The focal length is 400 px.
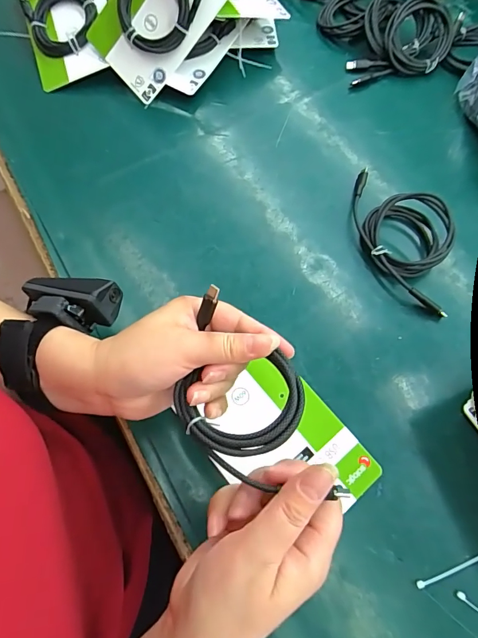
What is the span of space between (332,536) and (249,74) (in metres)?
0.491

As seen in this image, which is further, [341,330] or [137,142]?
[137,142]

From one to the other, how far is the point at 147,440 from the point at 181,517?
0.063 m

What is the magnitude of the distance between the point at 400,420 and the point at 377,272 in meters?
0.139

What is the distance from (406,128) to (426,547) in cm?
42.1

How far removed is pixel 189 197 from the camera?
1.326ft

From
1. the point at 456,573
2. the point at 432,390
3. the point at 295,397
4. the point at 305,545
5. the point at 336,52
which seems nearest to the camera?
the point at 305,545

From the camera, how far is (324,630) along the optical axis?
272 millimetres

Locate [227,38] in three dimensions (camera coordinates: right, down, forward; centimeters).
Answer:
(-1.4, -33.1, 46.8)

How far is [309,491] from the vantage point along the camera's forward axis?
0.205 metres

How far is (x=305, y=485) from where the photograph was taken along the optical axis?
0.206 metres

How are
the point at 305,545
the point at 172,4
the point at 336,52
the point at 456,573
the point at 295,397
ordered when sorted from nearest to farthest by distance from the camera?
the point at 305,545 → the point at 295,397 → the point at 456,573 → the point at 172,4 → the point at 336,52

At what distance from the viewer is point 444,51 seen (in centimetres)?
48.0

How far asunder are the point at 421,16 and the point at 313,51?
147mm

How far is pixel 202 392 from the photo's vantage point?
0.249 meters

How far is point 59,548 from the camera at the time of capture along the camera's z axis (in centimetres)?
23.6

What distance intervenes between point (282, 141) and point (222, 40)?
0.153 meters

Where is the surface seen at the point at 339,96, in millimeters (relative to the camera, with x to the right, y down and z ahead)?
(118, -262, 466)

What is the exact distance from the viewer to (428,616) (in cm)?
27.7

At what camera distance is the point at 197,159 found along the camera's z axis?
0.422 m

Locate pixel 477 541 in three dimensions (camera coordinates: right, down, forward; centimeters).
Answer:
(17.7, 16.5, 29.3)

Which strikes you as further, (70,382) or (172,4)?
(172,4)

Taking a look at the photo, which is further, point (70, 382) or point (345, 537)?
point (345, 537)
